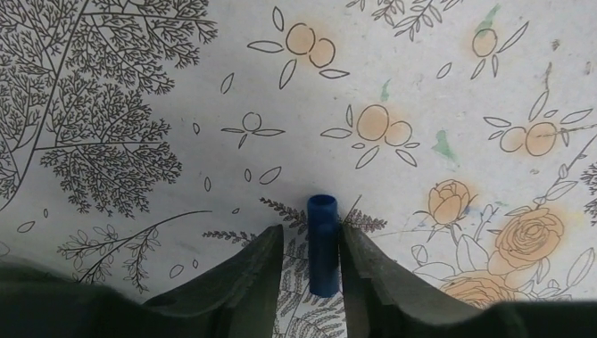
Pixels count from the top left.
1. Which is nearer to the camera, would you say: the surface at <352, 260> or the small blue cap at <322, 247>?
The surface at <352, 260> is in front.
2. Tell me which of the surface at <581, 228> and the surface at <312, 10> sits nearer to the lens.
The surface at <312, 10>, by the look of it.
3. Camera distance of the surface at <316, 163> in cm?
Around 14 cm.
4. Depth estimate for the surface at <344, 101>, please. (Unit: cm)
13 cm, roughly.
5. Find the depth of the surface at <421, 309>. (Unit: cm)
Roughly 7 cm.
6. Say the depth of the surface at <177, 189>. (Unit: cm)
That's 14 cm.
